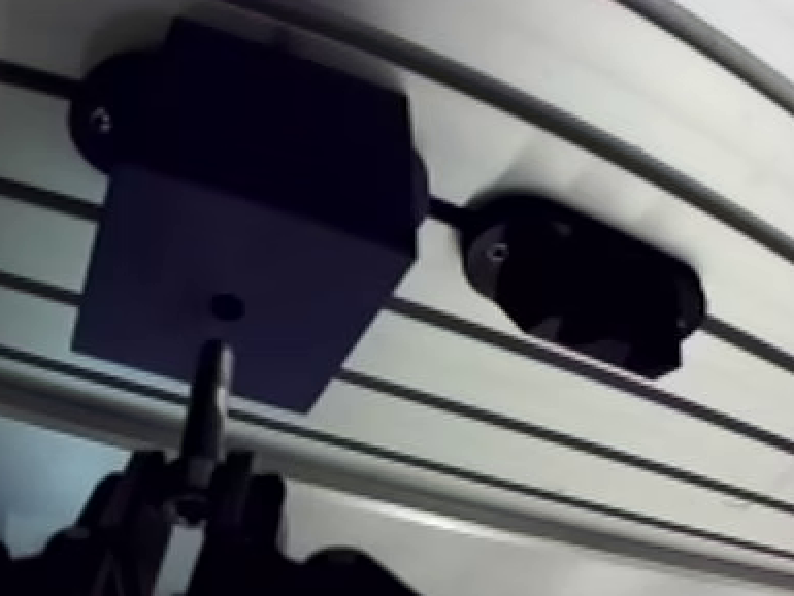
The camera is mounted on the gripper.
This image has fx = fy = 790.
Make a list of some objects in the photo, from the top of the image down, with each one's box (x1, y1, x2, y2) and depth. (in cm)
1. black plastic part: [68, 19, 427, 412], 17.6 cm
2. black plastic part: [460, 194, 707, 377], 25.7 cm

